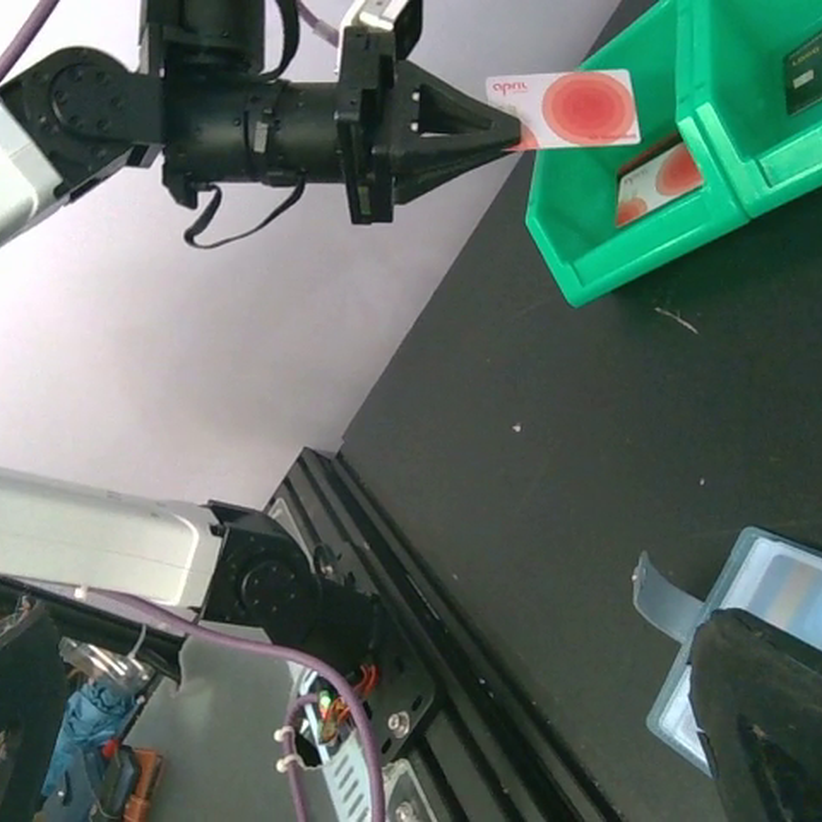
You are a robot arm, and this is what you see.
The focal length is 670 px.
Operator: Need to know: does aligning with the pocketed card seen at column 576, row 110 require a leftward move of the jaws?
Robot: no
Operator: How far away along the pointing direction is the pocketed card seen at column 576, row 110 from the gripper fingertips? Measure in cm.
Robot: roughly 35.3 cm
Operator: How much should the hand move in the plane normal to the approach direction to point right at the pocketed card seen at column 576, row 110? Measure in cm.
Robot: right by 11.7 cm, up by 6.1 cm
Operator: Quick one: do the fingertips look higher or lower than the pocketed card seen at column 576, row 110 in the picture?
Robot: lower
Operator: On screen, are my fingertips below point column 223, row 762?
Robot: no
